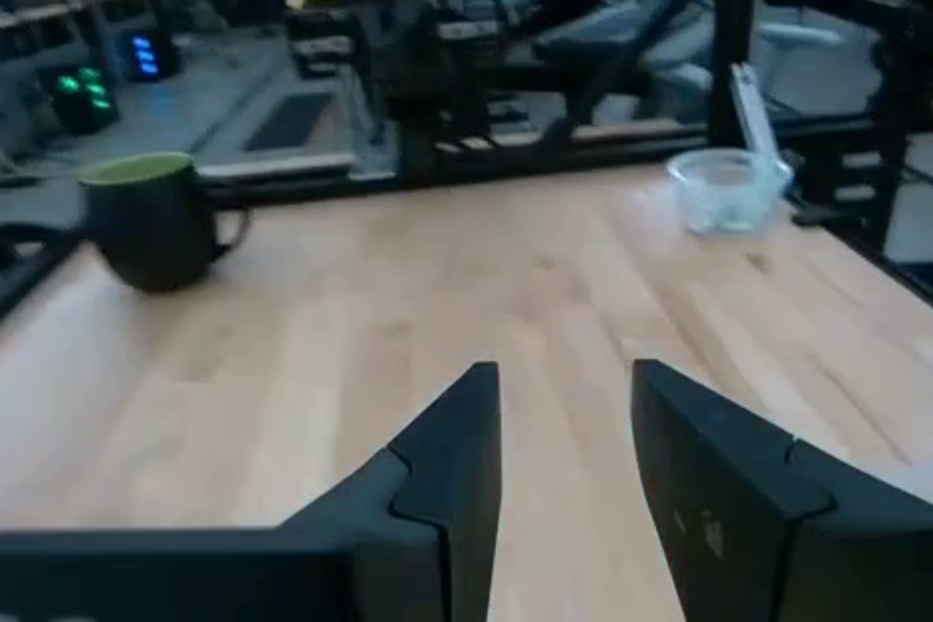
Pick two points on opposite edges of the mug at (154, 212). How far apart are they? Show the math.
True span ≈ 12.6 cm
Edge pixels: (108, 161), (207, 271)
Span in the image = √((207 − 108)² + (271 − 161)²) = 148 px
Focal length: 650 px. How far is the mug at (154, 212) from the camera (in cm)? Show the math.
Depth = focal length × true span ÷ span in the image = 650 × 12.6 ÷ 148 = 55.3 cm
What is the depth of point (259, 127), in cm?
343.6
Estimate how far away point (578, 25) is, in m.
1.068
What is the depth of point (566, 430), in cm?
38.4
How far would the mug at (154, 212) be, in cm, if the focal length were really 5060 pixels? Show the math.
Depth = focal length × true span ÷ span in the image = 5060 × 12.6 ÷ 148 = 430.8 cm
